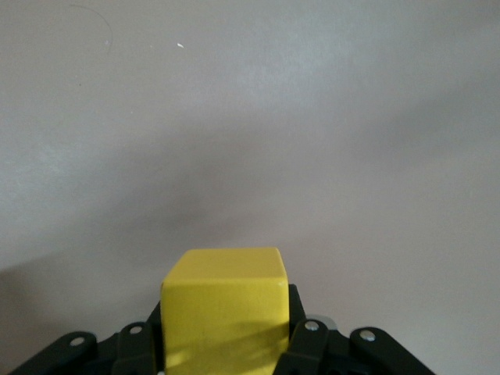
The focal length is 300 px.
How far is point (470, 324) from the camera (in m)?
0.420
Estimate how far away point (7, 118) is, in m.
0.334
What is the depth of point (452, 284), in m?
0.402
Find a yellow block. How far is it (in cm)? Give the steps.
Position in the image: (224, 296)
Opposite edges: (161, 311), (288, 311)
Apparent span = 288 − 161 = 127 px
Actual span ≈ 4.8 cm
Depth = focal length × actual span ÷ apparent span = 300 × 4.8 ÷ 127 = 11.3 cm
